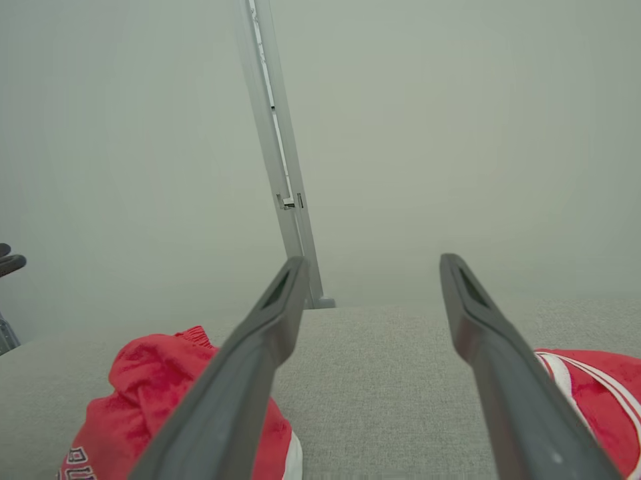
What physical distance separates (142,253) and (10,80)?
0.516 metres

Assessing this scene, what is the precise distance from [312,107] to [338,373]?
1.793 ft

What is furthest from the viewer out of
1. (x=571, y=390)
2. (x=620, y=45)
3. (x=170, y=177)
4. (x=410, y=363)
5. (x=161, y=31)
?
(x=170, y=177)

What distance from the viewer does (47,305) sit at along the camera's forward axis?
1.063 meters

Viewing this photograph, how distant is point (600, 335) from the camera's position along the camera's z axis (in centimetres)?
33.4

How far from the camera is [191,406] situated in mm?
65

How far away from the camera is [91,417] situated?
0.232m

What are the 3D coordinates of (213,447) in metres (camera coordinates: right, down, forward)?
(-0.019, 0.036, 0.060)

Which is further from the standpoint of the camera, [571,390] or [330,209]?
[330,209]

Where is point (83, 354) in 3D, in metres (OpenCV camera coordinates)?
(-0.351, 0.170, 0.522)

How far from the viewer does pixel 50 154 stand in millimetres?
886

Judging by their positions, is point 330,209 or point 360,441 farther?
point 330,209

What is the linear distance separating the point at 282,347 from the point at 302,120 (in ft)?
2.257

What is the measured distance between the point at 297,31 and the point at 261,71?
108 mm

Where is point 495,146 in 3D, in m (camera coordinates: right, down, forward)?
(0.358, -0.193, 0.631)

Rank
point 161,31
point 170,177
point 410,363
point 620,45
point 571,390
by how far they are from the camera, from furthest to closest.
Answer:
1. point 170,177
2. point 161,31
3. point 620,45
4. point 410,363
5. point 571,390

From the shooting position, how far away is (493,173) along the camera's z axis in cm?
64.8

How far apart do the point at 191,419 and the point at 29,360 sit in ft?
2.153

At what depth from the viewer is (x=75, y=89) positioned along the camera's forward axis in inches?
31.90

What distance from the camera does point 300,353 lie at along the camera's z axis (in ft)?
1.343

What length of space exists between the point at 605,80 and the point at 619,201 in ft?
0.807

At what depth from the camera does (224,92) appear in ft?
2.405

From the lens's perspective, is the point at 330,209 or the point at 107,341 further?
the point at 330,209
